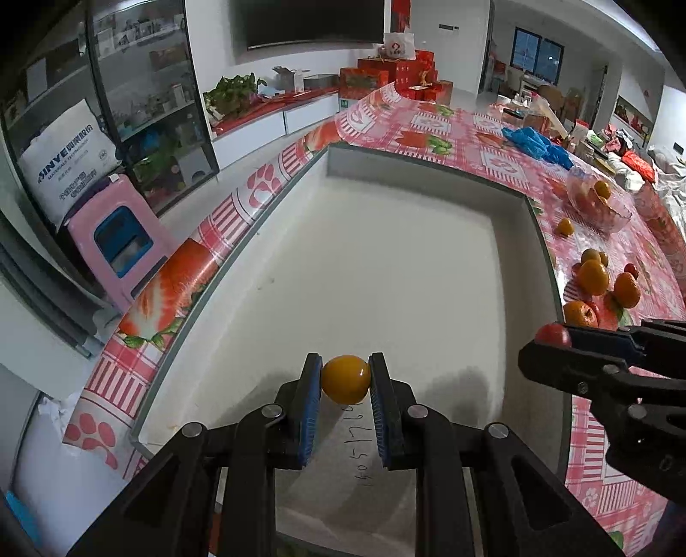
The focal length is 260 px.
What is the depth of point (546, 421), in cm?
10.3
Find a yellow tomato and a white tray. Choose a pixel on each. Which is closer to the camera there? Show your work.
Yellow tomato: at (345, 379), depth ≈ 10.9 cm
White tray: at (386, 257), depth ≈ 19.6 cm
Depths: 10.9 < 19.6
Closer to the camera: yellow tomato
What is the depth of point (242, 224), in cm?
19.7
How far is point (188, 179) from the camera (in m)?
1.143
